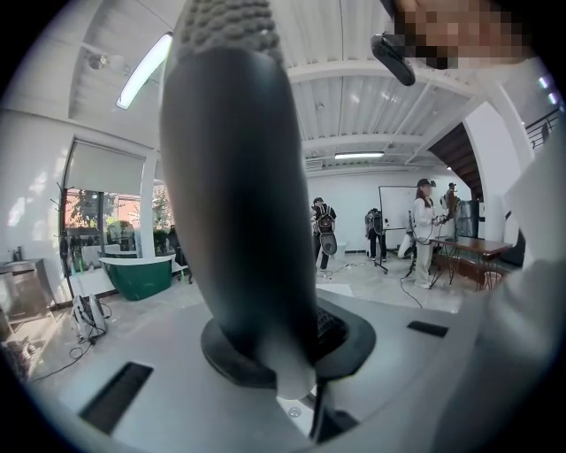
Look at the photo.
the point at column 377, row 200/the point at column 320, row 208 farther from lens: The point at column 377, row 200
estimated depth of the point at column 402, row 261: 2.44 m
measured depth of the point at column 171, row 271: 1.93 m
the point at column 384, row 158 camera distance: 3.16 m
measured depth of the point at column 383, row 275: 2.02 m
